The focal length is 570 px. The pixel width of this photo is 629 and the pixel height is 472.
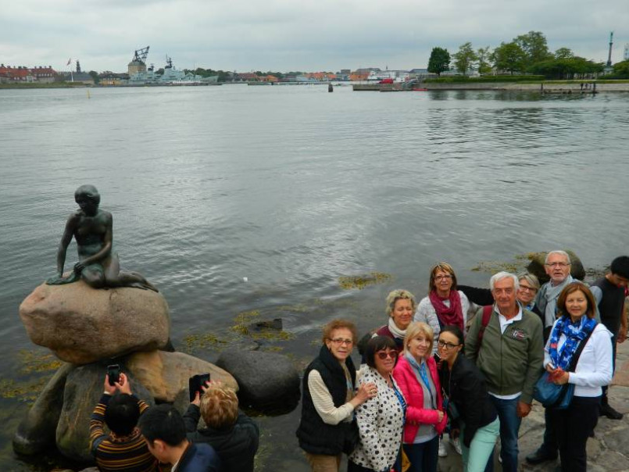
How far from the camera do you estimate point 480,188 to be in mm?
28289

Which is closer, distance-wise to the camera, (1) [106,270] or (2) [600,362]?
(2) [600,362]

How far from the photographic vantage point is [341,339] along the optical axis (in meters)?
5.18

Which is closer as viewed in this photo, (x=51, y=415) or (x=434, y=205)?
(x=51, y=415)

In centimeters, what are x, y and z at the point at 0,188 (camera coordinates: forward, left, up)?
(2994, 1659, 250)

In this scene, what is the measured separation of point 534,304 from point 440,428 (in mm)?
2263

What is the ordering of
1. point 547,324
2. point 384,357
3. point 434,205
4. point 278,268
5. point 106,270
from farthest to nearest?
1. point 434,205
2. point 278,268
3. point 106,270
4. point 547,324
5. point 384,357

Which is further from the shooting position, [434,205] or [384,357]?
[434,205]

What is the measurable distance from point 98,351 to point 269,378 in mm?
2914

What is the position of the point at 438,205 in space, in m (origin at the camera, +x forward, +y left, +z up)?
(25.21, -5.52, 1.37)

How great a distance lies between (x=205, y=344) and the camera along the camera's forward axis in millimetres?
12208

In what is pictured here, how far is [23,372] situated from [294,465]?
6.14m

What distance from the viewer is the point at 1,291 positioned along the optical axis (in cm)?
1534

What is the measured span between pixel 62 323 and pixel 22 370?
3.89 metres

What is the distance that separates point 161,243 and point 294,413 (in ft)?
39.5

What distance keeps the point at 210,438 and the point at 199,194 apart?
81.0 ft

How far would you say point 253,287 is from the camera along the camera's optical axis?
15701mm

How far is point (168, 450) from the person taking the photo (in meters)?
4.27

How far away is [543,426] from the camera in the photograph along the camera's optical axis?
754cm

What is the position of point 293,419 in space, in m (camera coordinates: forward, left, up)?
(9.31, 0.35, -3.01)

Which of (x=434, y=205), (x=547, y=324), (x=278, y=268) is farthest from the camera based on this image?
(x=434, y=205)

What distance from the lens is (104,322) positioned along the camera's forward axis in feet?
26.9

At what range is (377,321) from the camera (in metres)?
13.3
